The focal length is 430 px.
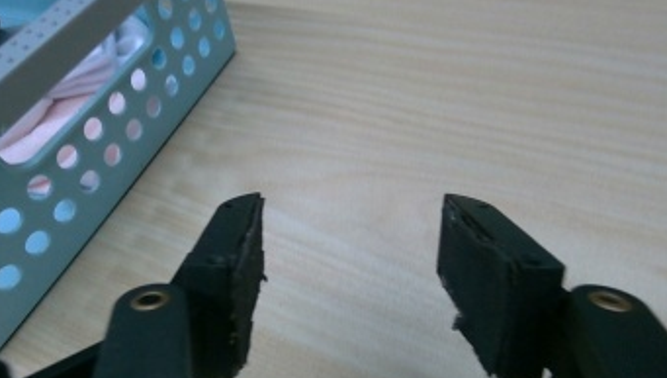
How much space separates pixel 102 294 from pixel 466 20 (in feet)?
0.755

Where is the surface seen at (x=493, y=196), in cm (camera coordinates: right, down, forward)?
(6.4, 0.3, 17.4)

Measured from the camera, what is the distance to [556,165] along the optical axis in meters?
0.180

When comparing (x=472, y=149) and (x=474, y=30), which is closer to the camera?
(x=472, y=149)

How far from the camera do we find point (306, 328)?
149mm

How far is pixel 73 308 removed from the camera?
6.35 inches

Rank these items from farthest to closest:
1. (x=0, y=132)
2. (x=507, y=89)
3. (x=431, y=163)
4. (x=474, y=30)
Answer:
(x=474, y=30) > (x=507, y=89) > (x=431, y=163) > (x=0, y=132)

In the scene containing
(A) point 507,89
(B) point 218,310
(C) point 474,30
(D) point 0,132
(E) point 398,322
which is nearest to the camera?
(B) point 218,310

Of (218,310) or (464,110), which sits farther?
(464,110)

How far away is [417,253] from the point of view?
16.2 cm

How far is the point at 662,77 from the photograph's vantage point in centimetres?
20.4

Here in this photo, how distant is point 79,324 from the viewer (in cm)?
15.7

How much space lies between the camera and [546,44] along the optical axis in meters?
0.226

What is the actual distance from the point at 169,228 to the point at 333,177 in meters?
0.074

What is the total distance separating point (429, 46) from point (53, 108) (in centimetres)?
20.1

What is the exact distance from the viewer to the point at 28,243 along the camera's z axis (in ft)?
0.499

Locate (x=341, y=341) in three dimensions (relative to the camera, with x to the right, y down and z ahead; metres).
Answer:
(0.003, 0.053, 0.145)

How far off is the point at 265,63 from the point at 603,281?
190 mm

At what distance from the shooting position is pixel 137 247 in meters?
0.175

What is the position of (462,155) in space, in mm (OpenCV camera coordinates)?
(56, -14, 188)

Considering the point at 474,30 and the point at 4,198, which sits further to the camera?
the point at 474,30

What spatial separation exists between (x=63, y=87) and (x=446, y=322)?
0.212m

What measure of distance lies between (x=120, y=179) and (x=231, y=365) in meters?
0.140
